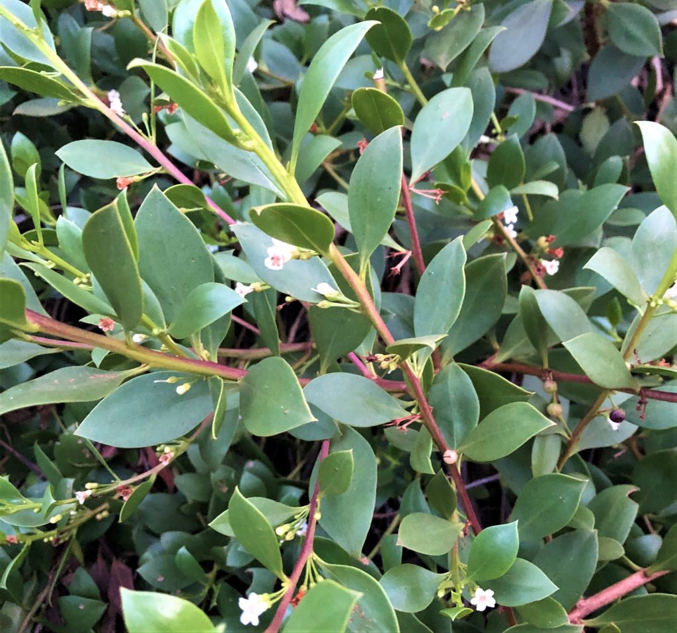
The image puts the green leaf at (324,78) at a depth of 21.0 cm.
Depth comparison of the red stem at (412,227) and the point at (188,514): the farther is the point at (188,514).
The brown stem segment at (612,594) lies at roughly 26.5 cm from the camera.
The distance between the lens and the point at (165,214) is 23.0 cm.
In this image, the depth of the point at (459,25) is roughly 31.9 cm.
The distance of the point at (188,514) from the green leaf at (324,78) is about 20.8 cm.
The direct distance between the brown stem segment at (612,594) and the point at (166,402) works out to 16.2 cm.
